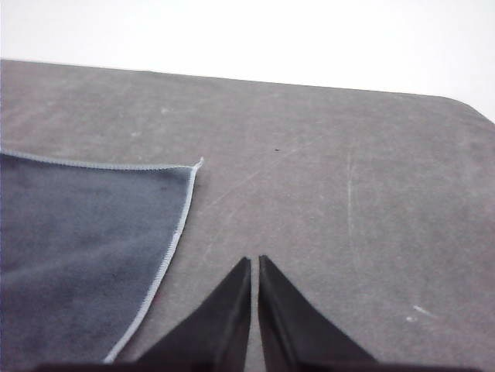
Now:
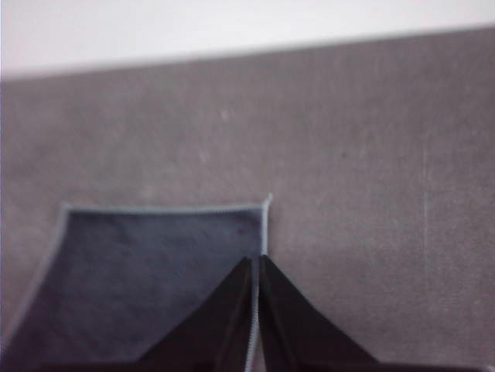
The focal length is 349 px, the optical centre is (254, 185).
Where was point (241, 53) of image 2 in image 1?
[189, 77]
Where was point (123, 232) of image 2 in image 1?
[22, 179]
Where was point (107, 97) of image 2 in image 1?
[41, 83]
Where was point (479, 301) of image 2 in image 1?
[400, 258]
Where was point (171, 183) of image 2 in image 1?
[93, 148]
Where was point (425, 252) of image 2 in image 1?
[349, 219]
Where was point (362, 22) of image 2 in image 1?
[299, 71]
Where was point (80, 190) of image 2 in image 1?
out of view
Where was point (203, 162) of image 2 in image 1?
[134, 138]
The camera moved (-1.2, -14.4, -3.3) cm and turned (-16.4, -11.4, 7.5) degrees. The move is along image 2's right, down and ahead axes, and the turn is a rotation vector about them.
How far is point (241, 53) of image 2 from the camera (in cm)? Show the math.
In image 1: (189, 77)
Lens distortion: small
With the camera's turn undone = (189, 77) rotated by (16.4, 11.4, -7.5) degrees = (233, -36)
Parallax in y = -36 - 53 = -89 px
Pixels from centre = -36 - 185 = -221 px
Depth = (focal length · move down - pixels from centre · move ahead) / parallax = (349 · (-14.4) - (-221) · (-3.3)) / (-89) = (-5025.6 - 729.3) / (-89) = -5754.9 / (-89) = 64.7 cm
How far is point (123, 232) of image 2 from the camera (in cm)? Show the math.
In image 1: (22, 179)
Lens distortion: small
With the camera's turn undone = (22, 179) rotated by (16.4, 11.4, -7.5) degrees = (101, 106)
Parallax in y = 106 - 232 = -126 px
Pixels from centre = 106 - 185 = -79 px
Depth = (focal length · move down - pixels from centre · move ahead) / parallax = (349 · (-14.4) - (-79) · (-3.3)) / (-126) = (-5025.6 - 260.7) / (-126) = -5286.3 / (-126) = 42.0 cm
